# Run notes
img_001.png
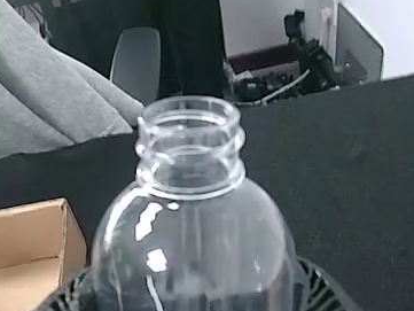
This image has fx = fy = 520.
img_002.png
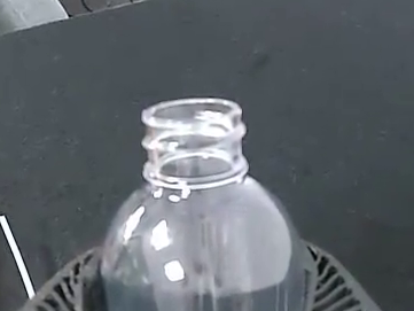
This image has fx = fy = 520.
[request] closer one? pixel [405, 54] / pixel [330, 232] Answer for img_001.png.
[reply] Pixel [330, 232].
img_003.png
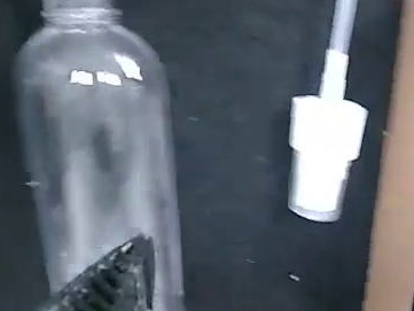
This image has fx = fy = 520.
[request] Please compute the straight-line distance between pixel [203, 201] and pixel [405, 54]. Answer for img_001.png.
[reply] 896 mm.
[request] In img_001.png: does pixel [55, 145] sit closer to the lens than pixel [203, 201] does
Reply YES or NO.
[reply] NO.
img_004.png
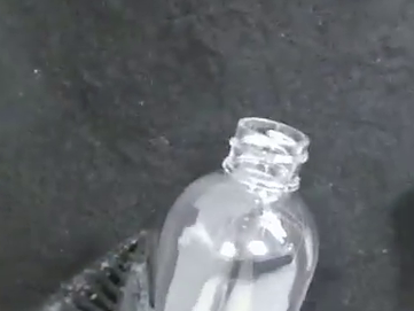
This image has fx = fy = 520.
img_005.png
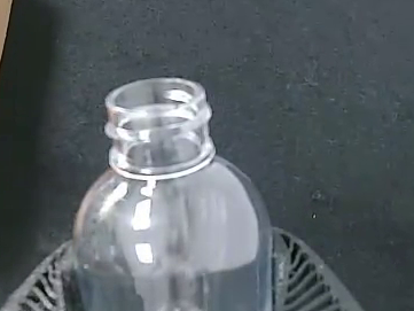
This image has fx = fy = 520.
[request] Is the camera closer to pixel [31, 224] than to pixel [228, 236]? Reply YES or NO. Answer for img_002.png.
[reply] NO.
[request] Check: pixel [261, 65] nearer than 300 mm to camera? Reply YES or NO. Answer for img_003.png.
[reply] YES.
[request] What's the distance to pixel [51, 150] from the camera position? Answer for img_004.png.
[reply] 149 mm.
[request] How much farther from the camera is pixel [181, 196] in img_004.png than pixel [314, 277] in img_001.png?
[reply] 38 mm.
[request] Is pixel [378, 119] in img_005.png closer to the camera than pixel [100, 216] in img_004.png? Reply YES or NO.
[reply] NO.
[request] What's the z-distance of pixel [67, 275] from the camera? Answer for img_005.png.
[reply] 114 mm.
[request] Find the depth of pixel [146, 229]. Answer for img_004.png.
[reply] 157 mm.
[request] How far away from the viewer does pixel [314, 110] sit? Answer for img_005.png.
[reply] 273 mm.
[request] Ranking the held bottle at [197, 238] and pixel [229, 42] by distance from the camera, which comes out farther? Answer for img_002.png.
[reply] Pixel [229, 42].
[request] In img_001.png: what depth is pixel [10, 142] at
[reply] 460 mm.
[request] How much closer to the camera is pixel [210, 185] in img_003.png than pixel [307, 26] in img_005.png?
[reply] 104 mm.
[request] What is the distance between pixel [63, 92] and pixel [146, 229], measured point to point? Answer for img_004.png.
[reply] 47 mm.
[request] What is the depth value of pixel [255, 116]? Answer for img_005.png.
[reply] 272 mm.
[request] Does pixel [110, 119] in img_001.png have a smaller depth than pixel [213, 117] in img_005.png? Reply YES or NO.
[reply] NO.
